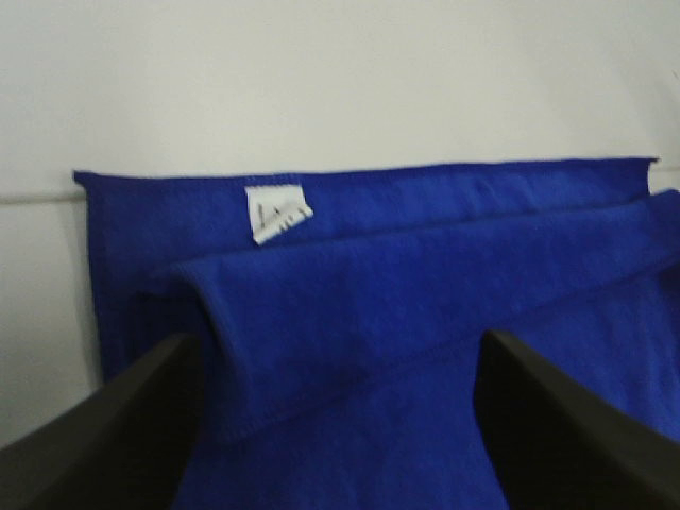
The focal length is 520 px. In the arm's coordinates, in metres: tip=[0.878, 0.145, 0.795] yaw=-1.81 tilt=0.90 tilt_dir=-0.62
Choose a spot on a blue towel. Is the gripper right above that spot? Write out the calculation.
Blue towel: at (341, 328)
Going straight down, the gripper lands at: (248, 406)
Offset right in the picture ≈ 0.035 m
Offset up in the picture ≈ 0.031 m
Picture right, in the arm's axes = (cos(yaw), sin(yaw)) = (cos(-1.81), sin(-1.81)) = (-0.237, -0.972)
Picture up, in the arm's axes = (-sin(yaw), cos(yaw)) = (0.972, -0.237)
Move = offset right × picture right + offset up × picture up = 0.035 × (-0.237, -0.972) + 0.031 × (0.972, -0.237) = (0.022, -0.041) m
New position = tip + move = (0.878, 0.145) + (0.022, -0.041) = (0.900, 0.104) m
Distance to move = √(0.022² + (-0.041)²) = 0.047 m
Lined up (within 0.02 m)? 0.047 ≥ 0.02, so no
